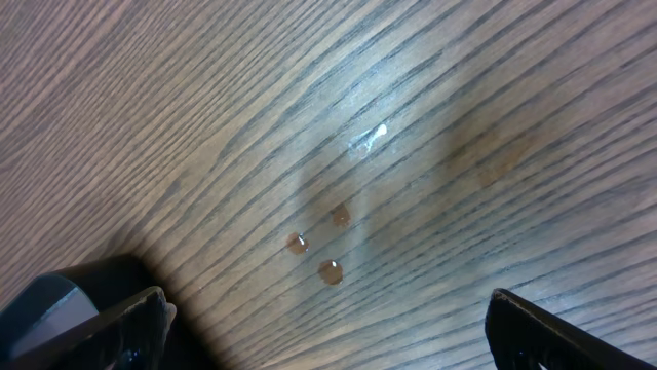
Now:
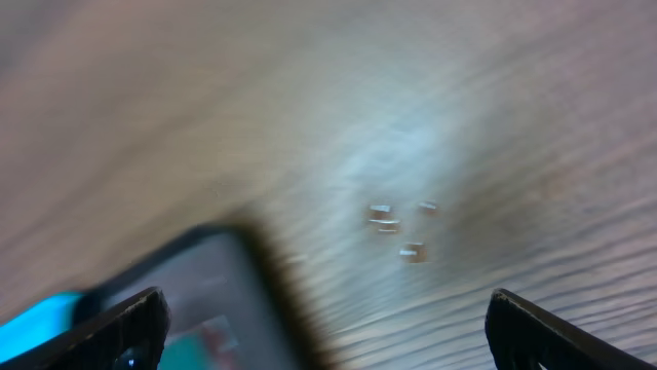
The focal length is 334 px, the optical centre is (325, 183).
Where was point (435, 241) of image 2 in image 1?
[353, 255]
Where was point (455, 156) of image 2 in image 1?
[363, 143]
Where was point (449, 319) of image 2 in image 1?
[381, 347]
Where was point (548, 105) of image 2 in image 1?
[480, 55]
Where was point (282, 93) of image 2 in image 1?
[136, 79]
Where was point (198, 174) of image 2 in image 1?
[65, 195]
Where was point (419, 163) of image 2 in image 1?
[319, 157]
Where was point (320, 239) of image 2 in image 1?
[218, 264]
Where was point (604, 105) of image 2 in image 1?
[557, 47]
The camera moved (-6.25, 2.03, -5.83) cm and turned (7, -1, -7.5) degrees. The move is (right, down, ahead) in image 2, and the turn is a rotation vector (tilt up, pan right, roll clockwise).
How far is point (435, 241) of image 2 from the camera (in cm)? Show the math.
Same point in image 1: (353, 255)
Lens distortion: small
Corrected for the turn = (353, 255) rotated by (-7, 1, 7.5) degrees = (347, 303)
Shift in x = 347 − 435 = -88 px
Pixels from centre = 347 − 325 = 22 px
Depth = (focal length × move right − pixels from centre × move ahead) / shift = (334 × (-6.25) − 22 × (-5.83)) / (-88) = (-2087.5 − (-128.26)) / (-88) = -1959.24 / (-88) = 22.3 cm
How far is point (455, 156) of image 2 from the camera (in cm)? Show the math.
Same point in image 1: (363, 143)
Lens distortion: small
Corrected for the turn = (363, 143) rotated by (-7, 1, 7.5) degrees = (371, 189)
Shift in x = 371 − 455 = -84 px
Pixels from centre = 371 − 325 = 46 px
Depth = (focal length × move right − pixels from centre × move ahead) / shift = (334 × (-6.25) − 46 × (-5.83)) / (-84) = (-2087.5 − (-268.18)) / (-84) = -1819.32 / (-84) = 21.7 cm
